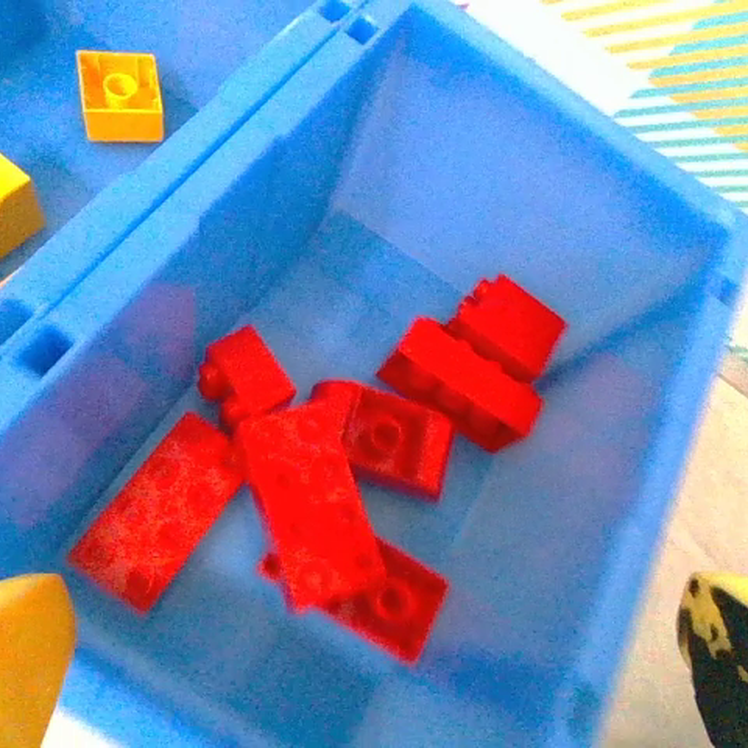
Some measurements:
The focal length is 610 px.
Only counting the approach direction, the red bricks at [329, 497] is forward of the fingertip plane by 95 millimeters.
Taken left-right from the claw, the red bricks at [329, 497] is located 14 millimeters left.
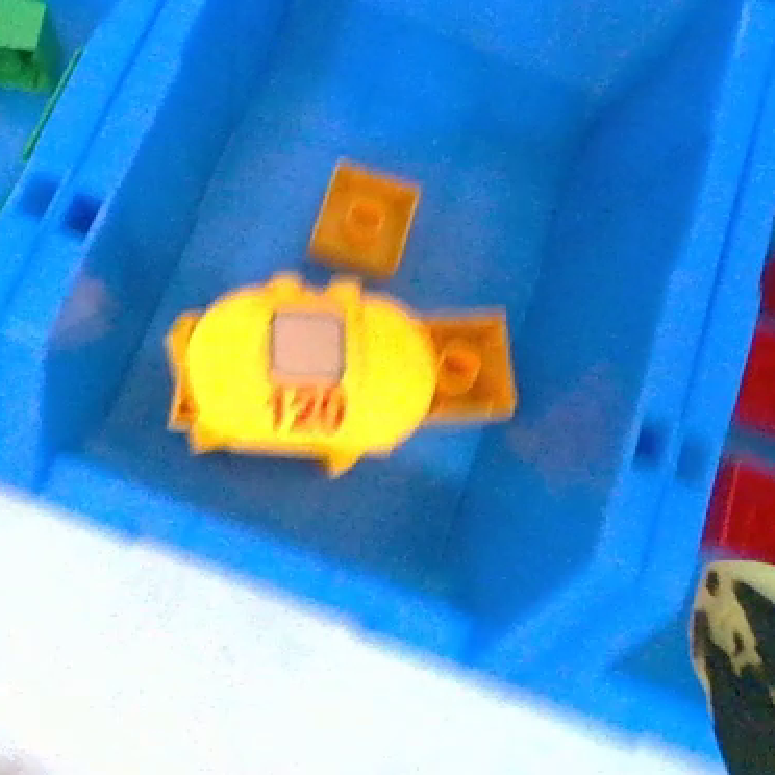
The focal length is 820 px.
Only counting the approach direction, the blue tray at [265, 551] is forward of the fingertip plane by 103 millimeters.
Taken left-right from the claw, the blue tray at [265, 551] is located 10 millimeters left.
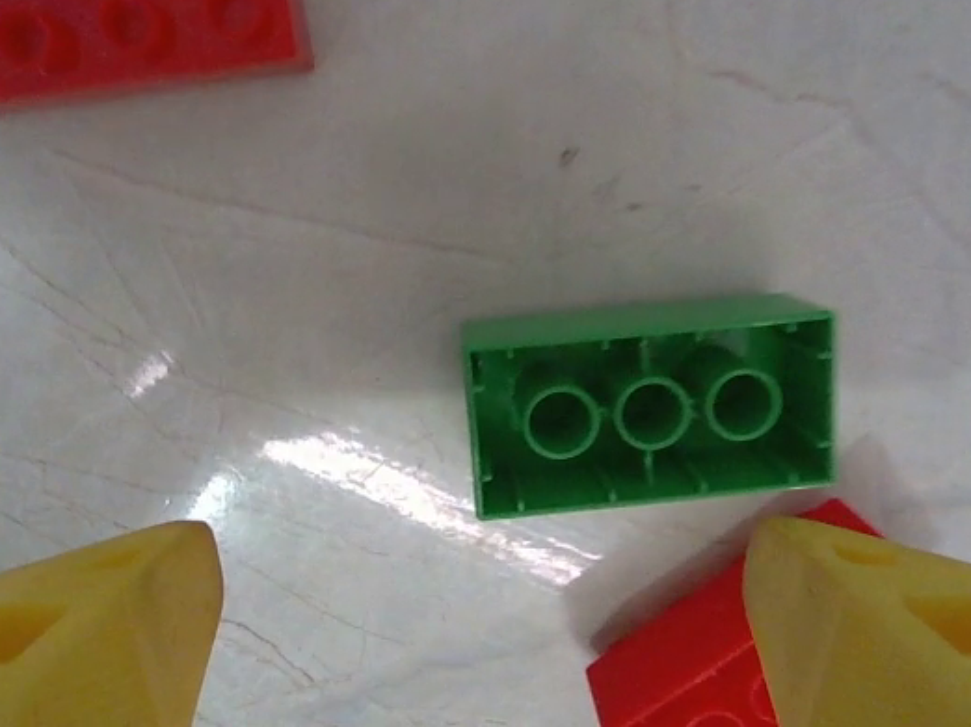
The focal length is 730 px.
Only counting the approach direction, the upturned green brick at [648, 406] is forward of the fingertip plane by 41 millimeters.
Taken left-right from the claw, the upturned green brick at [648, 406] is located 31 millimeters right.
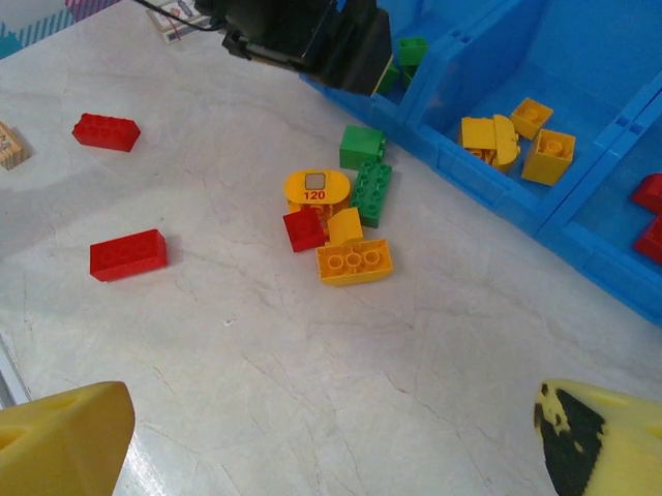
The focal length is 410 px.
Only counting the approach direction, the legos at [354, 261] is forward of the fingertip plane by 255 millimeters.
Taken left-right from the claw, the legos at [354, 261] is located 22 millimeters right.
